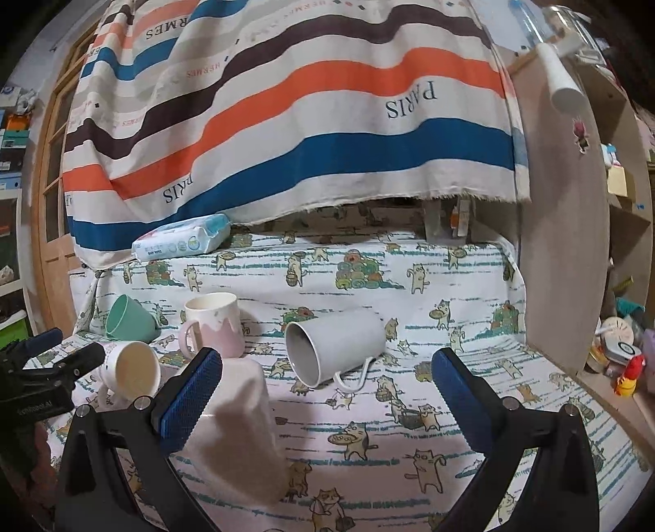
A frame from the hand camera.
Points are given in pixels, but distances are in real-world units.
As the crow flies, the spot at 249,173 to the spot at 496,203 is 48 centimetres.
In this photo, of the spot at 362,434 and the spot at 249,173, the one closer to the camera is the spot at 362,434.
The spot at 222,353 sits 33 centimetres from the camera.
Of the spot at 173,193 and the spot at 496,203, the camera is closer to the spot at 496,203.
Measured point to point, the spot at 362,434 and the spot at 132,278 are 53 centimetres apart.
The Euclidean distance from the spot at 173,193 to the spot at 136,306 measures 27 centimetres.
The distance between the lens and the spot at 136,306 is 39 centimetres.
